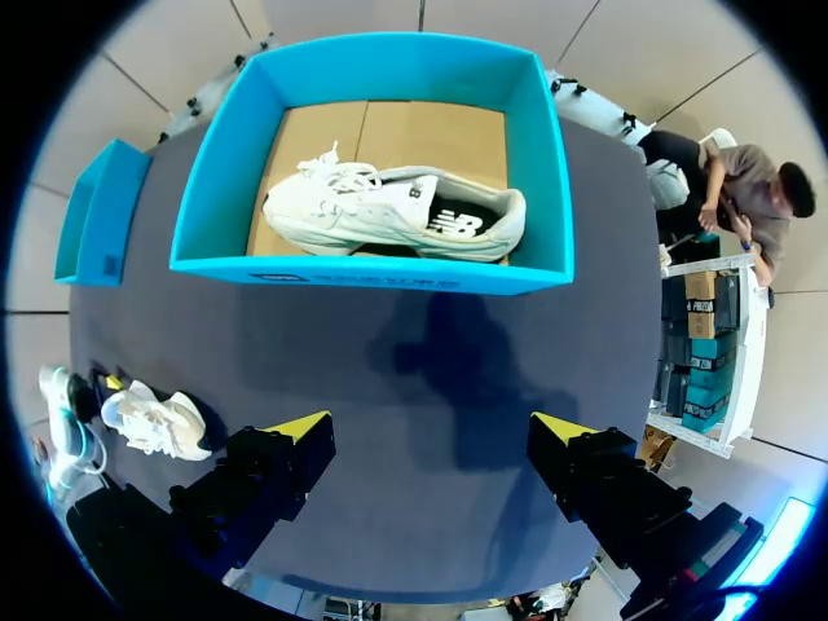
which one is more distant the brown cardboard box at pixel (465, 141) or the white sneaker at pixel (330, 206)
the brown cardboard box
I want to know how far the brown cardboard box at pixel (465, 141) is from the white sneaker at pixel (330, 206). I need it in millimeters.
224 mm
